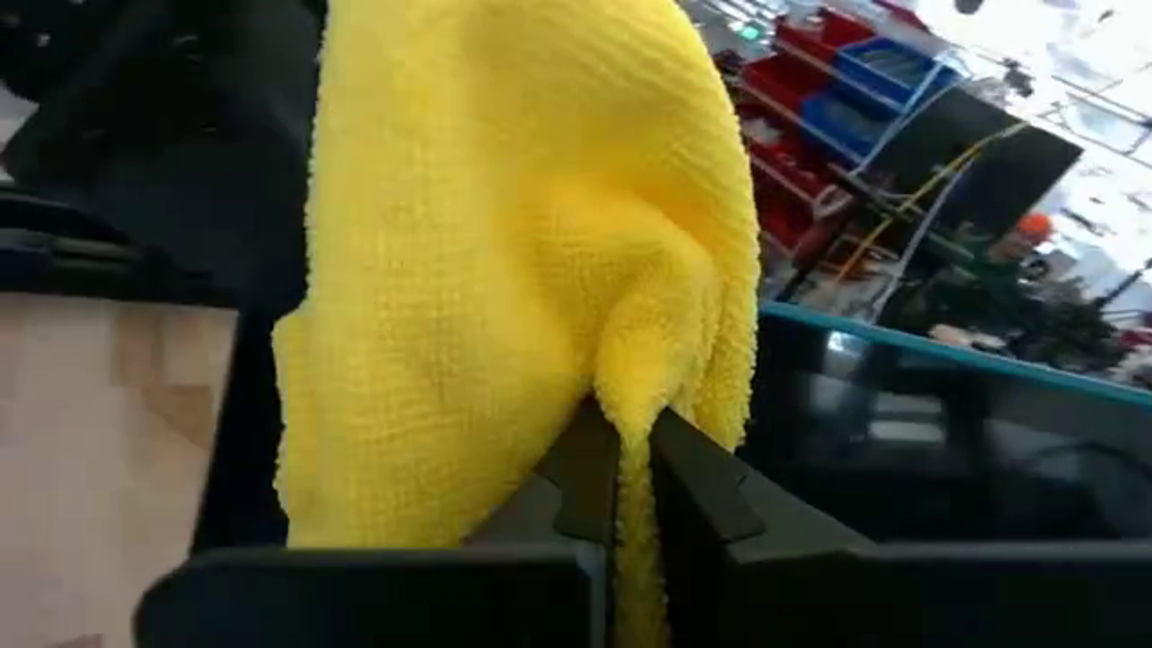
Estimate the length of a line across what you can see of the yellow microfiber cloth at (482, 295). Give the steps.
Real span ~ 7.6 cm
Edges: (310, 266), (753, 341)
Apparent span = sqrt((753 - 310)**2 + (341 - 266)**2) = 449 px
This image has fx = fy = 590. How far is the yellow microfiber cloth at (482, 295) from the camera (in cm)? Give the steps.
Distance from the camera = focal length * real span / apparent span = 590 * 7.6 / 449 = 10.0 cm
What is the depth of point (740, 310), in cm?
10.6
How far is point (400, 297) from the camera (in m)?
0.089
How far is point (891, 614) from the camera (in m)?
0.036
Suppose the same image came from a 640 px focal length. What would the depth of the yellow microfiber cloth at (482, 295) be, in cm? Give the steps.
Distance from the camera = focal length * real span / apparent span = 640 * 7.6 / 449 = 10.8 cm
